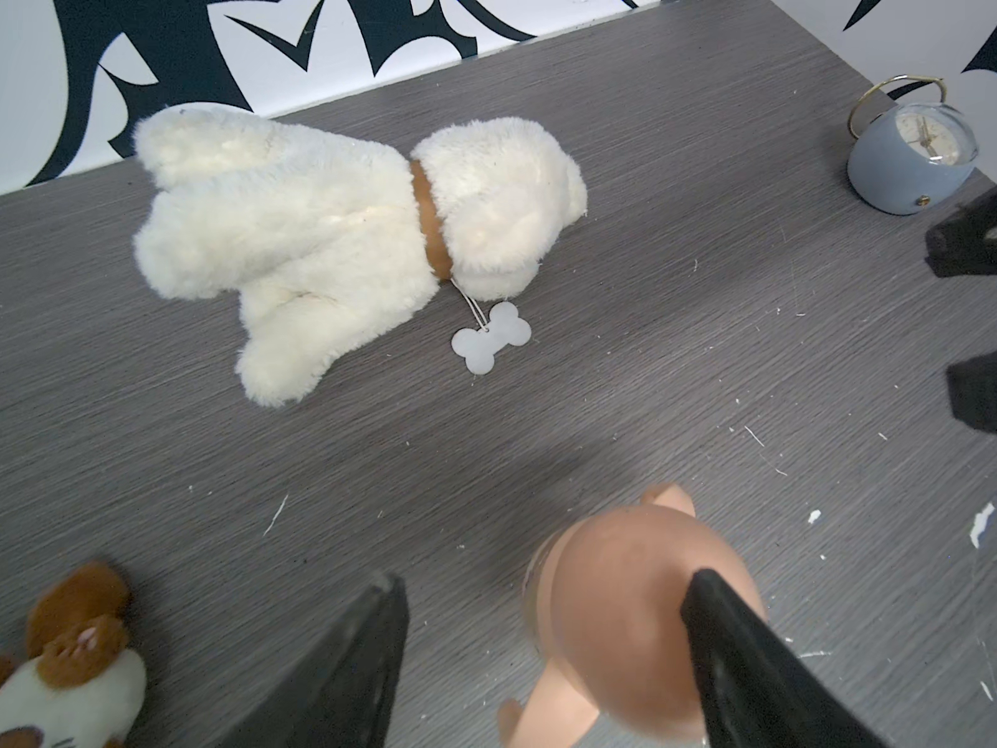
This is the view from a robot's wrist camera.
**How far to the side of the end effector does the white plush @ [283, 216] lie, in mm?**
126mm to the left

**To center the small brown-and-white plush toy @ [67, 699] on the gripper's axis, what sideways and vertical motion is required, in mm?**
206mm to the left, 119mm down

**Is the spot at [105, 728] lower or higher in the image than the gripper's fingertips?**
lower

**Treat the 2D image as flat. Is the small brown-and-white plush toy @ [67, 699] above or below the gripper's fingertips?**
below

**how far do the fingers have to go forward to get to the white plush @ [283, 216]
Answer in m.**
0.152m

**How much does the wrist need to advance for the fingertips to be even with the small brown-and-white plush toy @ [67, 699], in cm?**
3.8cm

